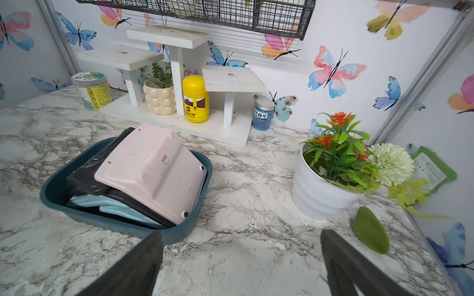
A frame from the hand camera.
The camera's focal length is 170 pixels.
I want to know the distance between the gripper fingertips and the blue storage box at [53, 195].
around 33.3 centimetres
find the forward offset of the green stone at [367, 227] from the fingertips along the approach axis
around 15.7 centimetres
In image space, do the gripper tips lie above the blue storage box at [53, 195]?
no
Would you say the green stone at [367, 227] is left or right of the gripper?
right
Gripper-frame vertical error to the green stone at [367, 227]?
down 18.0 centimetres
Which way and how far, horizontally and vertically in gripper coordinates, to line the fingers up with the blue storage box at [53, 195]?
left 29.0 centimetres and down 9.1 centimetres
